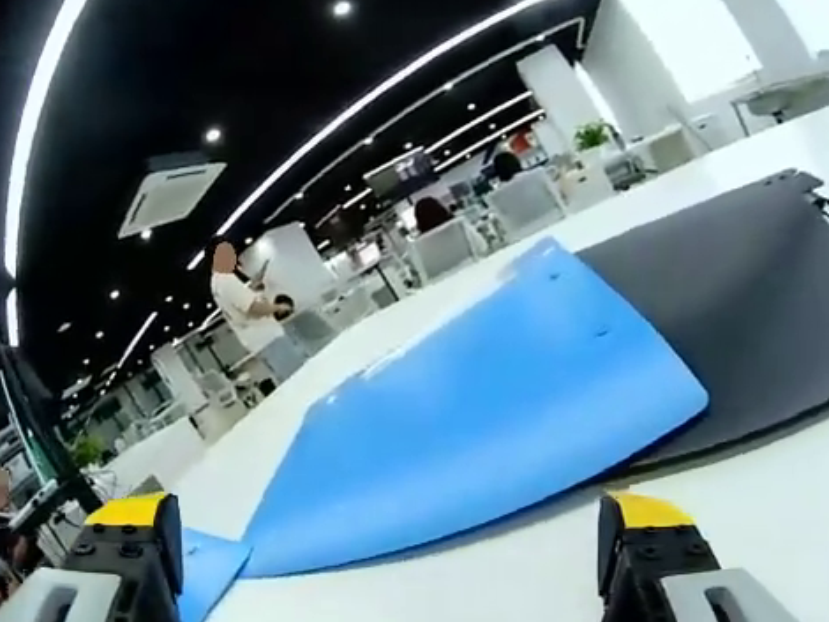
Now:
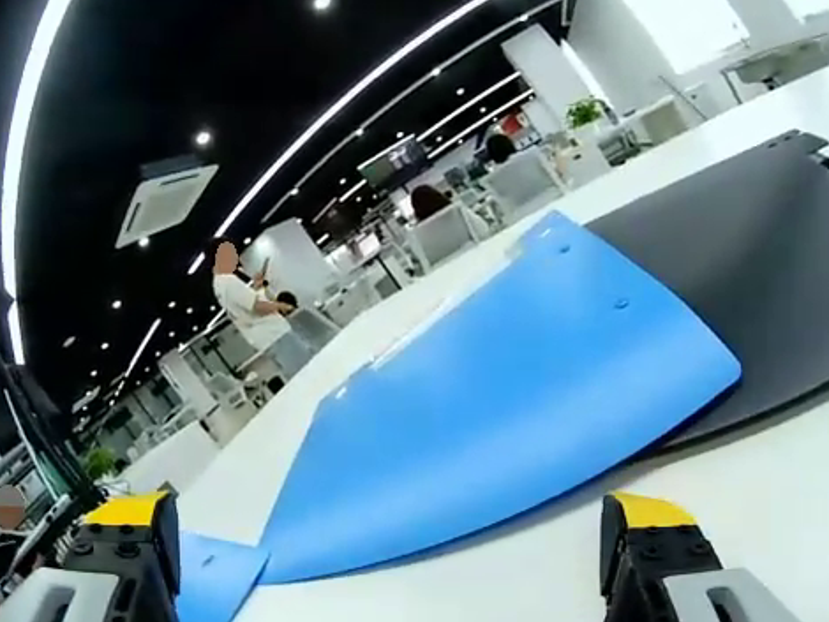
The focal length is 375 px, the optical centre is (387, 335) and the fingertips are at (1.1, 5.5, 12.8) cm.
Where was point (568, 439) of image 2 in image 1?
[541, 455]
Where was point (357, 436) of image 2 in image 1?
[345, 440]
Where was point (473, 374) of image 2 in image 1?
[454, 391]
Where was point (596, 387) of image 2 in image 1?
[568, 410]
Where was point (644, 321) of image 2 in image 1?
[622, 349]
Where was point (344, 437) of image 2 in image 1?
[333, 441]
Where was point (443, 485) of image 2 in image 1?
[424, 491]
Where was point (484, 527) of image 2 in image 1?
[462, 530]
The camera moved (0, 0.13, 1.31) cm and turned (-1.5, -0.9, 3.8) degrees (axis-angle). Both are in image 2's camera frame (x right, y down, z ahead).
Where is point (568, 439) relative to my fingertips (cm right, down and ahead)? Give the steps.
Same point in image 1: (541, 455)
Lens distortion: too large to triangulate
Estimated depth ≈ 14.5 cm
Right of the camera ≈ 7.9 cm
Down from the camera ≈ 4.5 cm
From the fingertips = (right, down, depth) − fingertips = (7.9, 4.5, 14.5) − (1.1, 5.5, 12.8) = (6.8, -1.0, 1.7) cm
Between the fingers? no
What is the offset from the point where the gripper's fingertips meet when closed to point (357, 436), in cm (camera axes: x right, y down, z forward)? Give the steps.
Same point in image 1: (345, 440)
Lens distortion: small
Corrected for the turn = (345, 440) rotated by (1.5, 0.9, -3.8) degrees = (358, 432)
Shift in y = 432 − 436 = -4 px, too small to triangulate
Estimated depth ≈ 30.6 cm
Right of the camera ≈ -2.5 cm
Down from the camera ≈ 8.5 cm
From the fingertips = (right, down, depth) − fingertips = (-2.5, 8.5, 30.6) − (1.1, 5.5, 12.8) = (-3.6, 3.0, 17.8) cm
Between the fingers? no
